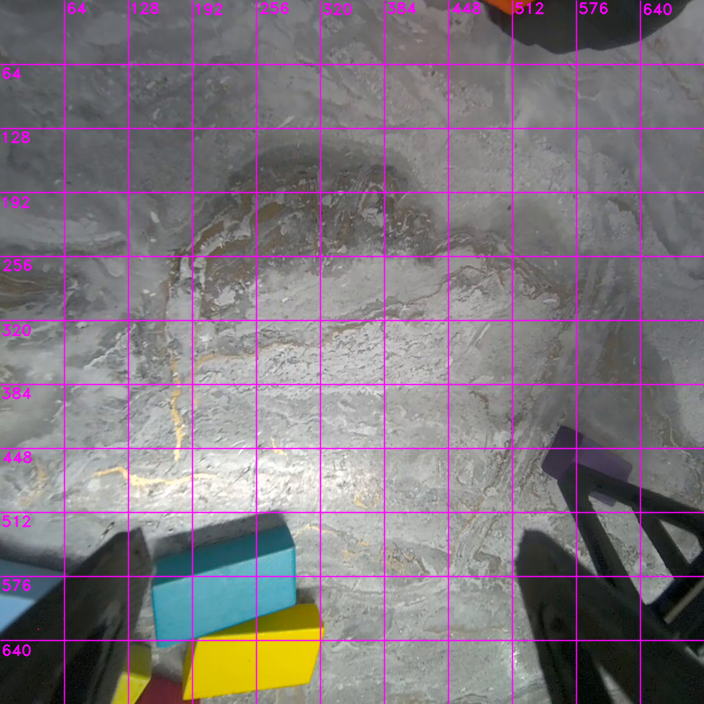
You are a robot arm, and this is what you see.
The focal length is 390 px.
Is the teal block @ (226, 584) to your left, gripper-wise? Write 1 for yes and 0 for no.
1
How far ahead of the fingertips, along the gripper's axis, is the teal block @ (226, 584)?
Looks like 1.7 in.
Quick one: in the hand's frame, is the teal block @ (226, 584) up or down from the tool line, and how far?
Estimate: 3.0 in down.
